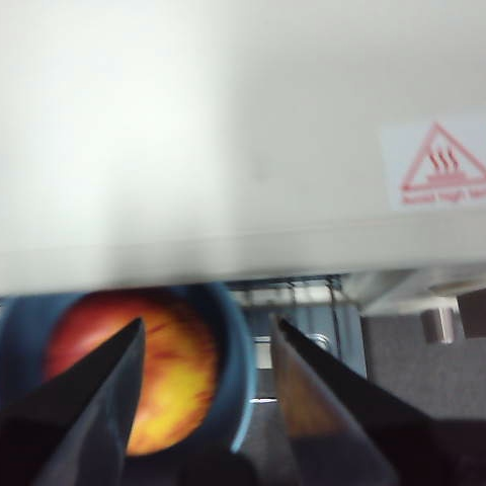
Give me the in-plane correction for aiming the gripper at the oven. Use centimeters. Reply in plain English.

The horizontal and vertical correction to target the oven is 2.2cm left and 5.5cm up.

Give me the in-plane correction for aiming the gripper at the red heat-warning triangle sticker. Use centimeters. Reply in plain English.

The horizontal and vertical correction to target the red heat-warning triangle sticker is 5.9cm right and 5.1cm up.

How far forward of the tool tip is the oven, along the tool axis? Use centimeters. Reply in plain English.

The forward offset of the oven from the gripper's fingertips along the tool axis is 1.7cm.

